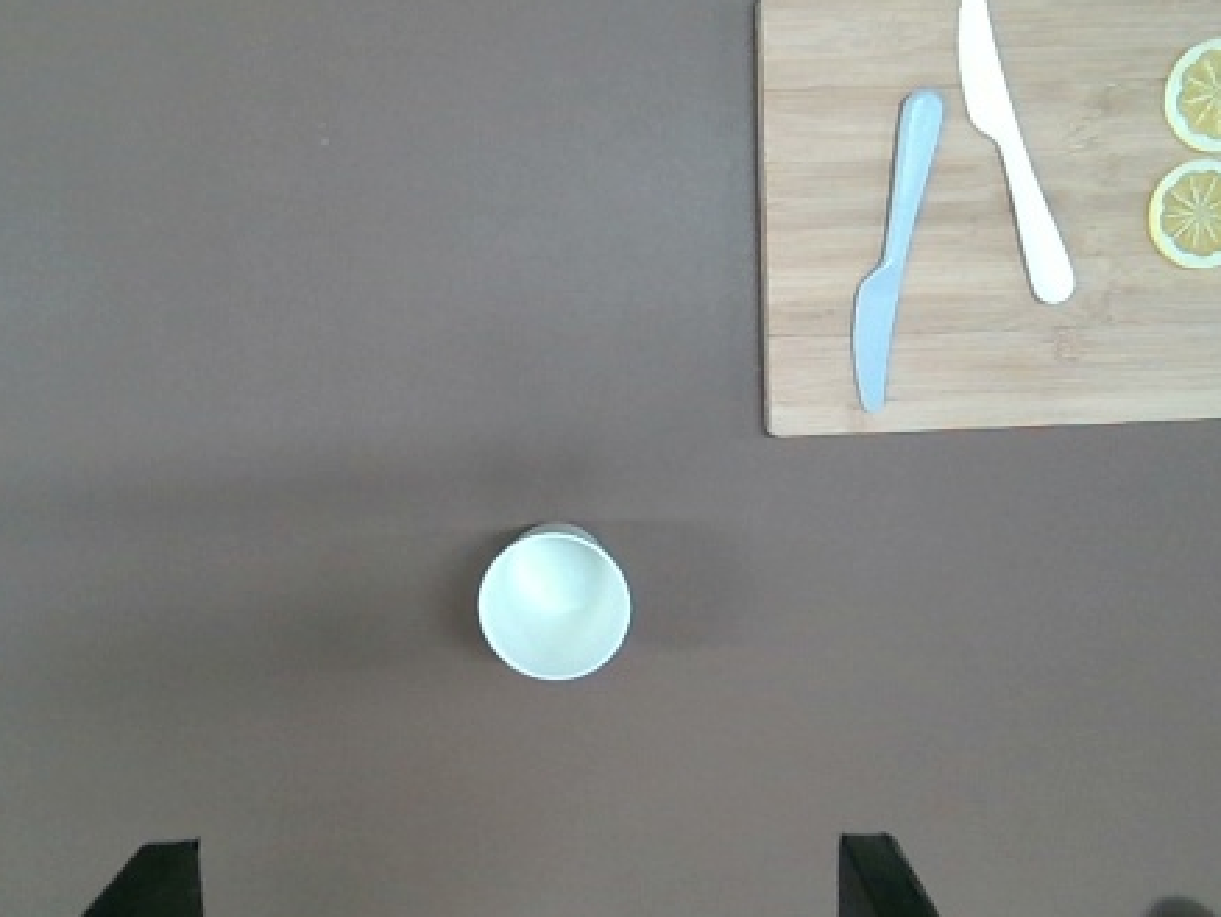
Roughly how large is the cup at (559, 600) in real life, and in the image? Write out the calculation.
Actual span ≈ 8.0 cm
Edges: (502, 658), (606, 554)
Apparent span = √((606 - 502)² + (658 - 554)²) = 147 px
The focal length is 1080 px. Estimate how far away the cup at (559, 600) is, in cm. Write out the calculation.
Distance from the camera = focal length × actual span / apparent span = 1080 × 8.0 / 147 = 58.8 cm
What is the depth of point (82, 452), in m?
0.610
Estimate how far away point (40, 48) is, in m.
0.580
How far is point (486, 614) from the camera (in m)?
0.549
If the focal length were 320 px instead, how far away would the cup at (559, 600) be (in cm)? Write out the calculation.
Distance from the camera = focal length × actual span / apparent span = 320 × 8.0 / 147 = 17.4 cm
